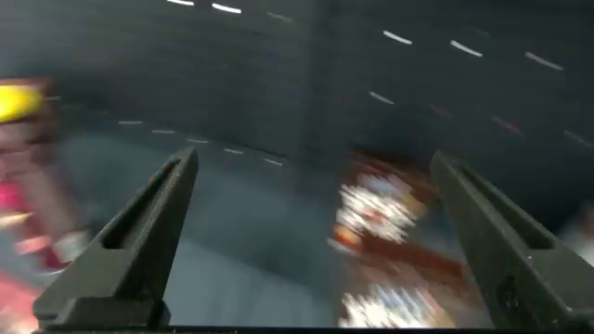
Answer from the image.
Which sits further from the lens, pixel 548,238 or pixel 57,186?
pixel 57,186
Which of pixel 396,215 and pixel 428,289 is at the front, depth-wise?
pixel 428,289
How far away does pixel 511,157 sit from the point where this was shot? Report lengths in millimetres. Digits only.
440
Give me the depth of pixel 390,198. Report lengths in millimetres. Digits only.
410
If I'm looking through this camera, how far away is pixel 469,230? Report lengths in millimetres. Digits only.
95
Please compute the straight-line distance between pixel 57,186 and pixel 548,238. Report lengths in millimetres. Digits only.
414
